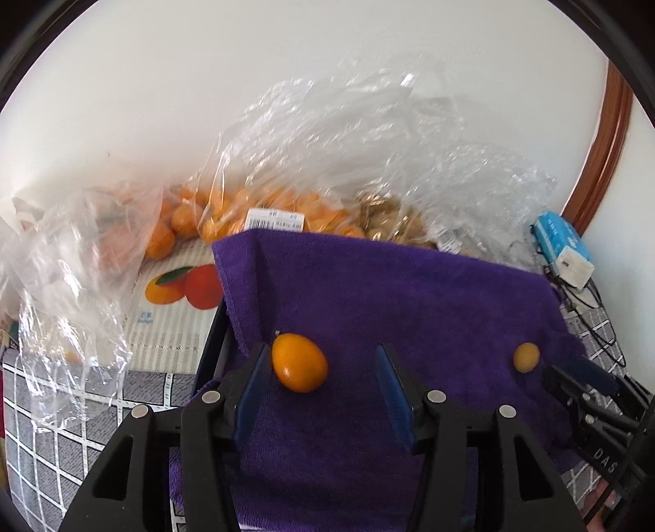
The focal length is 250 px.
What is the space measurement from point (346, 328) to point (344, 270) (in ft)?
0.16

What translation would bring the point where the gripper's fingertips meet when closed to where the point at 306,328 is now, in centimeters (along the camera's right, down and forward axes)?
(-1.3, -0.1, 5.5)

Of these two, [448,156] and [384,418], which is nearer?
[384,418]

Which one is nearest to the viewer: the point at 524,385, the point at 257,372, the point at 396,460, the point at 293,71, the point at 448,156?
the point at 257,372

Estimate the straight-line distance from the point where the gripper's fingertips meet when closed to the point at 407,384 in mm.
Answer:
57

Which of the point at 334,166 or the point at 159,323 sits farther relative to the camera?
the point at 334,166

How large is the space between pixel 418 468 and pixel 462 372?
8.4 centimetres

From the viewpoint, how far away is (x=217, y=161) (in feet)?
0.71

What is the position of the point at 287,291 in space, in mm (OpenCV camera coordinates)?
(-29, 6, 201)

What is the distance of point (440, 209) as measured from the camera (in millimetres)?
237

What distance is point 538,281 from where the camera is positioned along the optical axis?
0.21 m

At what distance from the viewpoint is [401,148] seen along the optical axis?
0.789 ft

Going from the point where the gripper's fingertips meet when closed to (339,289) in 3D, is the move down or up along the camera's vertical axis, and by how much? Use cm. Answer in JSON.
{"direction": "up", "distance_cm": 3.0}

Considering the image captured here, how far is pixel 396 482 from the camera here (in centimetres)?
11.7

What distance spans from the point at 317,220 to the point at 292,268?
2.06 inches

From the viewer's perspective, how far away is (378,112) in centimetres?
21.1

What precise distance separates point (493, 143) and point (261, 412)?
1.397ft

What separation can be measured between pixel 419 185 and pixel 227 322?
232 millimetres

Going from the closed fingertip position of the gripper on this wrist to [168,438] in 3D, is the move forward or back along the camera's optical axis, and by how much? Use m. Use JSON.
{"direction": "back", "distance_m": 0.072}

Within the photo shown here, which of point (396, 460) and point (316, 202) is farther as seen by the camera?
point (316, 202)

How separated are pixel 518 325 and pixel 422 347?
127 millimetres

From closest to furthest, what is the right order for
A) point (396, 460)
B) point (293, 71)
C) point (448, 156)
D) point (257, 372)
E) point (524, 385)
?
1. point (257, 372)
2. point (396, 460)
3. point (524, 385)
4. point (293, 71)
5. point (448, 156)

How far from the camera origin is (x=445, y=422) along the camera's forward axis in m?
0.06

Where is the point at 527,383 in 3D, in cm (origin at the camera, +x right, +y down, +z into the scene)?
(18.7, 9.1, 16.0)

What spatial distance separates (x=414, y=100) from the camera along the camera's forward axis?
21.9 centimetres

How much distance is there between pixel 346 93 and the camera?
0.546 ft

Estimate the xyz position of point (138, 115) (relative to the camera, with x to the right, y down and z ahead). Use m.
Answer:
(-0.225, -0.206, 0.190)
